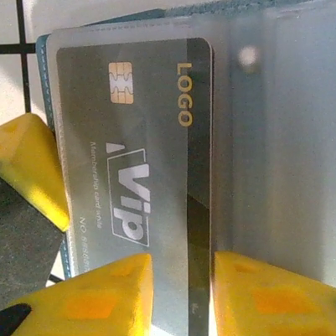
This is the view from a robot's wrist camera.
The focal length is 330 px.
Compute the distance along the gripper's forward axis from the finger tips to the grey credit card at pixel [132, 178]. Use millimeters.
13 millimeters.
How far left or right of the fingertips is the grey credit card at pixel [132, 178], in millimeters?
14 millimeters to the left.
